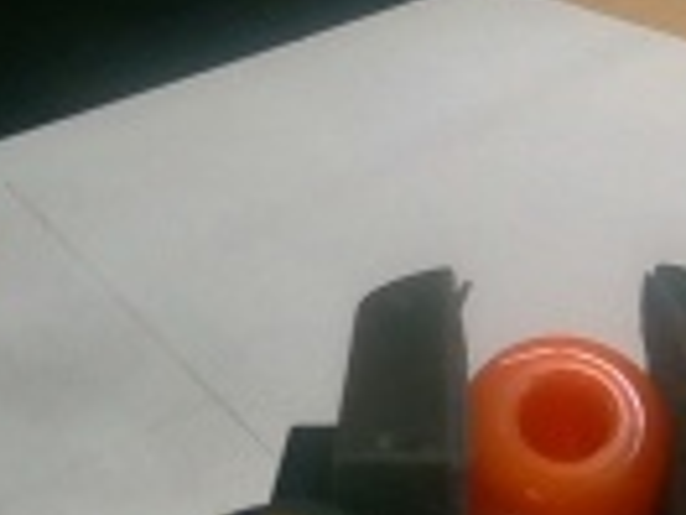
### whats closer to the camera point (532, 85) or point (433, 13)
point (532, 85)

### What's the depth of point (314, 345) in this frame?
35.7 centimetres

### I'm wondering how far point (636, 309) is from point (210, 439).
13.6 centimetres

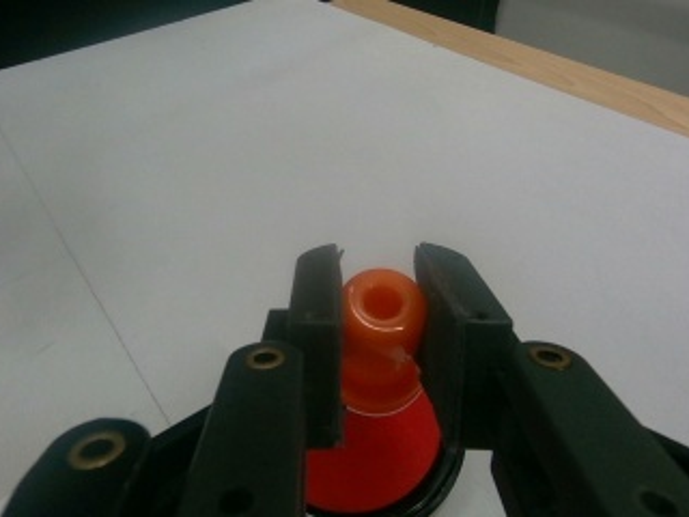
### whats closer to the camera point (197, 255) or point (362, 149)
point (197, 255)

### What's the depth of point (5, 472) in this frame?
14.1 centimetres

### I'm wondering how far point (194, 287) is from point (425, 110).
18.2 centimetres

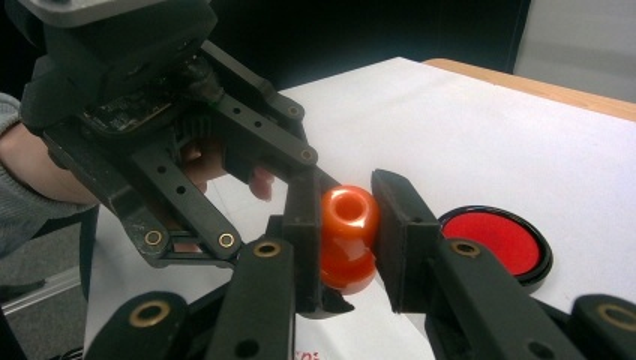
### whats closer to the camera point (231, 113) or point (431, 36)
point (231, 113)

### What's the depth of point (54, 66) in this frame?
11.2 centimetres

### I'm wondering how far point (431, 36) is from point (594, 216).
105.6 centimetres

